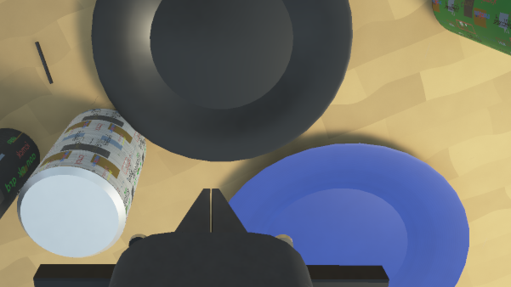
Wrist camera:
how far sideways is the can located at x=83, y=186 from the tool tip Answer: left 8 cm
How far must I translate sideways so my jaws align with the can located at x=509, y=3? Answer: right 18 cm
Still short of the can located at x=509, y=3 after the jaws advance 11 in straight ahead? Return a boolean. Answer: false
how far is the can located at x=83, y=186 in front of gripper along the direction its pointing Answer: 11 cm
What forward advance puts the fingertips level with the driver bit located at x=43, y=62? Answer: 21 cm
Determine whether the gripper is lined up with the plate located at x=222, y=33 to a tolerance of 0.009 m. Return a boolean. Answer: false
